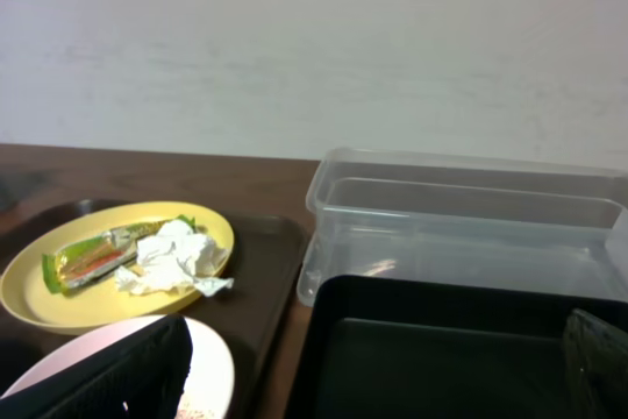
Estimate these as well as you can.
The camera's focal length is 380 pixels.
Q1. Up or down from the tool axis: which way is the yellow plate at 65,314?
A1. Down

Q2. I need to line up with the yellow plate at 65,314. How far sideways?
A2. Left: 24.6 cm

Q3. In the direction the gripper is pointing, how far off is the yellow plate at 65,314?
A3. About 16.5 cm

